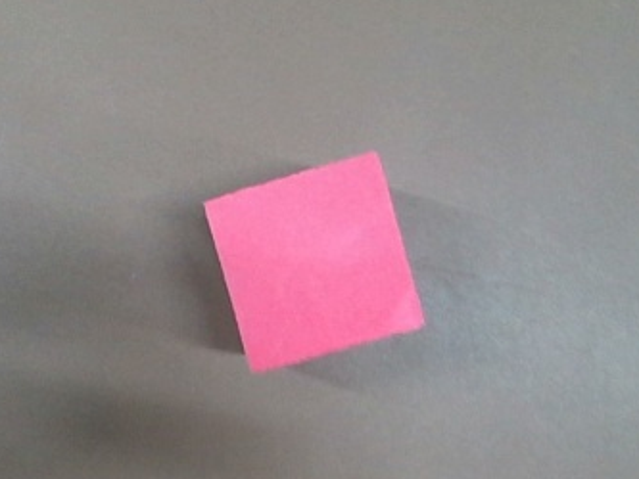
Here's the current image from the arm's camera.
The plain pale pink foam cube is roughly 6 centimetres across.
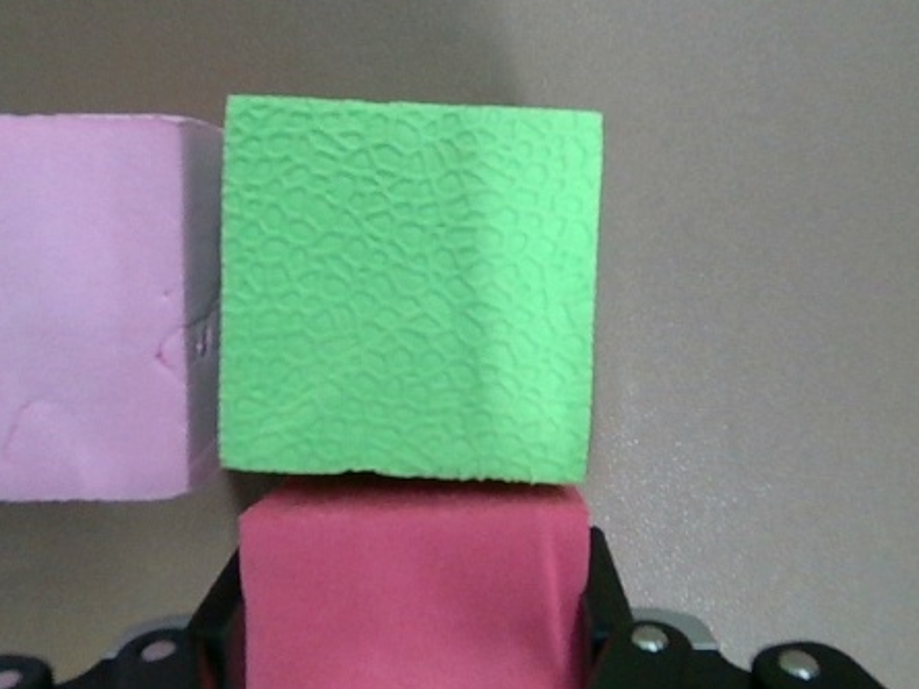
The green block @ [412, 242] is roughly 6 centimetres across.
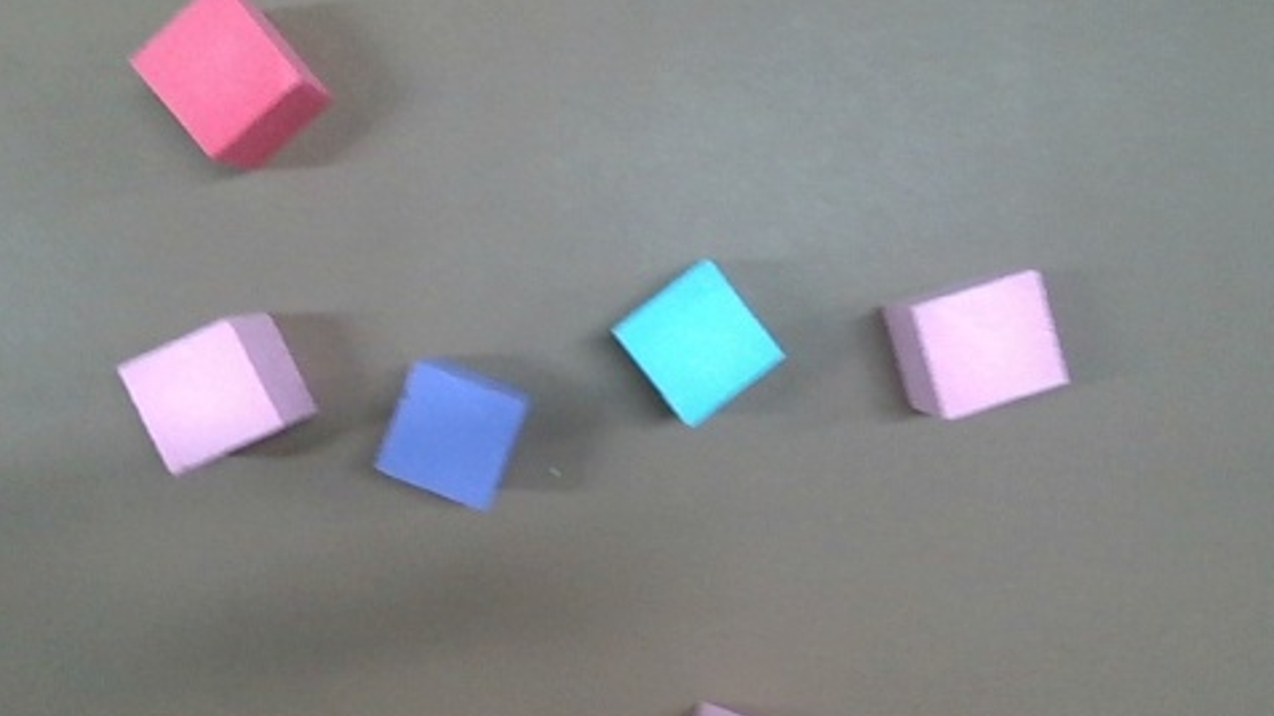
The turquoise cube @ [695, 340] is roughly 6 centimetres across.
